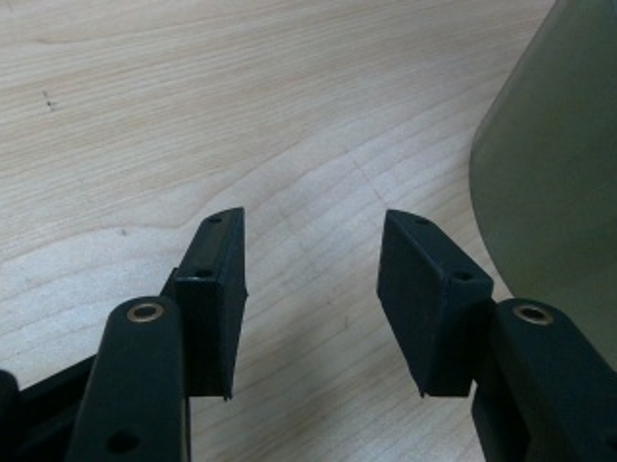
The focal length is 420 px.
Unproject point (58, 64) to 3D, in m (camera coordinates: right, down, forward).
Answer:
(-0.106, -0.071, 0.169)

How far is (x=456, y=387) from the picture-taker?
8.2 centimetres

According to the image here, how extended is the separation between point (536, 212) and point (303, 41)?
0.128m

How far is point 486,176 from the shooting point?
0.521ft

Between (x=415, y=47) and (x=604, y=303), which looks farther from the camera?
(x=415, y=47)

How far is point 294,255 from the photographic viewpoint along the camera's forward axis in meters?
0.148

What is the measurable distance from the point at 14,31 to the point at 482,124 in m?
0.205

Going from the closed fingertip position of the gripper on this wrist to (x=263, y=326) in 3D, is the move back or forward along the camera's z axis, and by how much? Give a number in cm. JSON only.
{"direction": "forward", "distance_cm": 2.2}

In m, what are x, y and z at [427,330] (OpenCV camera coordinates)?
(0.022, 0.019, 0.081)

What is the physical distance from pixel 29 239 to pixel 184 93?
0.083 meters

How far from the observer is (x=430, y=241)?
88 mm

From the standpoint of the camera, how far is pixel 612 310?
0.103 meters

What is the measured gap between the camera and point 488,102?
0.195m

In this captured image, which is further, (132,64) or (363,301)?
(132,64)

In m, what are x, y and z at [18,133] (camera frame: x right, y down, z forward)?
(-0.112, -0.038, 0.152)

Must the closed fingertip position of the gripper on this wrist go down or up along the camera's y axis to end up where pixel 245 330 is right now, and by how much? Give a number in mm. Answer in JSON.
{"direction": "down", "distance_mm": 24}

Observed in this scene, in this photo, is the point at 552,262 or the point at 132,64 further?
the point at 132,64

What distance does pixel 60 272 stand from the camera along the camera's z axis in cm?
13.2

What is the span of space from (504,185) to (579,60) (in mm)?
58

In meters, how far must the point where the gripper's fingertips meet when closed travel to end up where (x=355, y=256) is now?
0.041

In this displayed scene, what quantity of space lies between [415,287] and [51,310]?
0.112 m

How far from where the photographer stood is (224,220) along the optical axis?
0.100m

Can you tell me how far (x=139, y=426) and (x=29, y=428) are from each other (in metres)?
0.025

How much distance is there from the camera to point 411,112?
0.608ft

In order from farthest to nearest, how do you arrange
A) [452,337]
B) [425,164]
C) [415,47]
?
[415,47], [425,164], [452,337]

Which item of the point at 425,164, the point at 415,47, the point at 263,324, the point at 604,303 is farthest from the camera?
the point at 415,47

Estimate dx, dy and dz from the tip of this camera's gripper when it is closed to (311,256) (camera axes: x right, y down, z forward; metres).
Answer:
(0.000, 0.002, 0.035)
